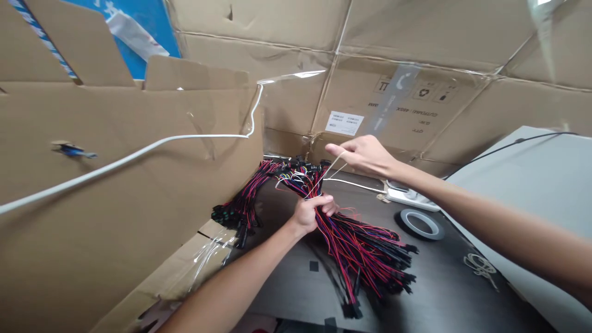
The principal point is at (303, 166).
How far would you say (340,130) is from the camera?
0.478 meters

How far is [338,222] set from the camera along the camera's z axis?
299 millimetres

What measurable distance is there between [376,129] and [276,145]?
368mm

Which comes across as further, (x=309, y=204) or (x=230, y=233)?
(x=230, y=233)

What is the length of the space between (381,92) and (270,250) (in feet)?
1.741

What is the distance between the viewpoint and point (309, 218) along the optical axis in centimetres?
26.8

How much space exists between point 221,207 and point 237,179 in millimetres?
97

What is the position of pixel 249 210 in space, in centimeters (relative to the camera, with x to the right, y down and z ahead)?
(-14.1, 15.3, 37.8)

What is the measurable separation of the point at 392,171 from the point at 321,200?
132mm

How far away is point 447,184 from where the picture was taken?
0.659 ft

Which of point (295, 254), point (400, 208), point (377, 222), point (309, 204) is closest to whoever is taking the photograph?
point (309, 204)

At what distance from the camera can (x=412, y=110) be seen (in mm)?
396

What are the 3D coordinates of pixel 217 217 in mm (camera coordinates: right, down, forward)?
(-192, 150, 322)

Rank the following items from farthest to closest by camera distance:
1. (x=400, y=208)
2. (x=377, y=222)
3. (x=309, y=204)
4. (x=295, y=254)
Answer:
(x=400, y=208), (x=377, y=222), (x=295, y=254), (x=309, y=204)

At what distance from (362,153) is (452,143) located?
1.395ft

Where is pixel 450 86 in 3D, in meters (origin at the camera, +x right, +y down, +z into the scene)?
(0.347, -0.250, 0.346)

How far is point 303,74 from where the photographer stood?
391 mm

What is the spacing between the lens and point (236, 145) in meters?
0.331

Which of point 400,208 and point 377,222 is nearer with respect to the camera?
point 377,222

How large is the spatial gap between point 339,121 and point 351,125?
0.133 ft

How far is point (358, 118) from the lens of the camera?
43.9 cm

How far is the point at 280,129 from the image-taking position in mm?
535

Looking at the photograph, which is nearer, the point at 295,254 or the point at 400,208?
the point at 295,254
